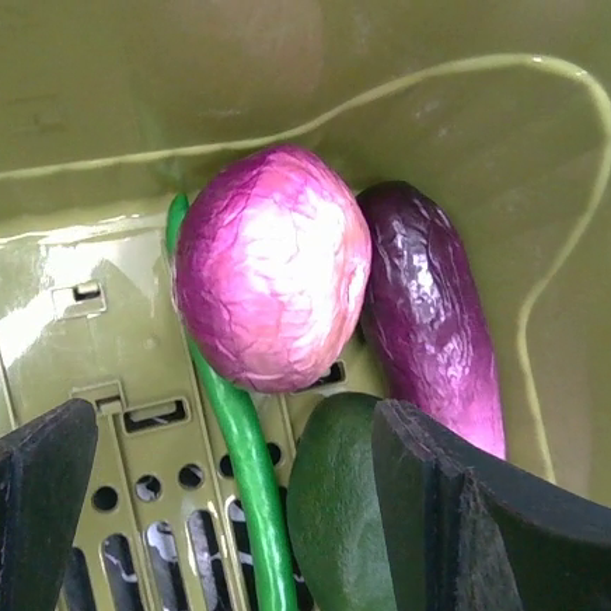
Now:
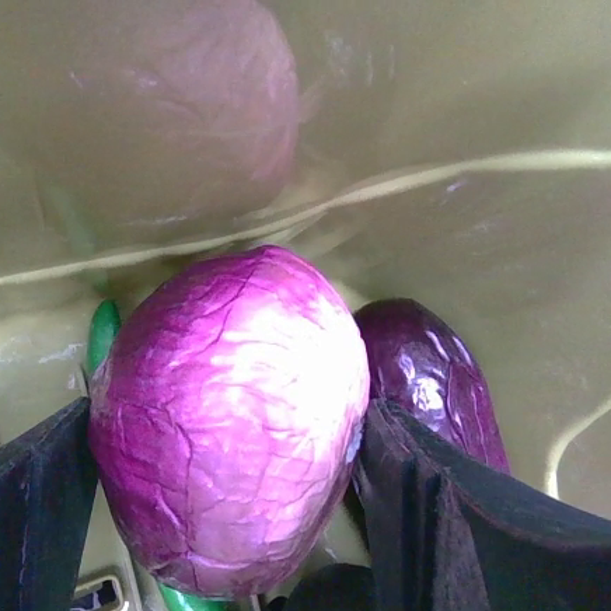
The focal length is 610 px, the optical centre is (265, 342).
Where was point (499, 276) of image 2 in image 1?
[470, 168]
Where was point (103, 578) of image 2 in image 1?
[175, 397]
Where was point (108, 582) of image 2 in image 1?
[179, 400]
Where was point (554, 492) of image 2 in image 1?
[522, 347]
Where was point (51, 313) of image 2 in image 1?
[145, 200]
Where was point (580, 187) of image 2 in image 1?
[504, 83]
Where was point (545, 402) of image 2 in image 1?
[512, 271]
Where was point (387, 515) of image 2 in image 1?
on the gripper
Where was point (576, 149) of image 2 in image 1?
[493, 53]
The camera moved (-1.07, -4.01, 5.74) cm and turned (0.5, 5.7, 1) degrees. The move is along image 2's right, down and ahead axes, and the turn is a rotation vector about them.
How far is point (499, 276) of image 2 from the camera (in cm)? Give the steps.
In image 1: (470, 168)
Lens distortion: small
Without the rotation = (470, 168) rotated by (-0.5, -5.7, -1) degrees = (401, 175)
Parallax in y = 175 - 276 = -101 px
Pixels from centre = 175 - 342 = -167 px
Depth = (focal length * move down - pixels from centre * move ahead) / parallax = (610 * (-4.01) - (-167) * 5.74) / (-101) = (-2446.1 - (-958.58)) / (-101) = -1487.52 / (-101) = 14.7 cm
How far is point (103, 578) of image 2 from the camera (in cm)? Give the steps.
In image 1: (175, 397)
Lens distortion: small
Without the rotation = (175, 397) rotated by (-0.5, -5.7, -1) degrees = (113, 406)
Parallax in y = 406 - 578 = -172 px
Pixels from centre = 406 - 342 = 64 px
Depth = (focal length * move down - pixels from centre * move ahead) / parallax = (610 * (-4.01) - 64 * 5.74) / (-172) = (-2446.1 - 367.36) / (-172) = -2813.46 / (-172) = 16.4 cm
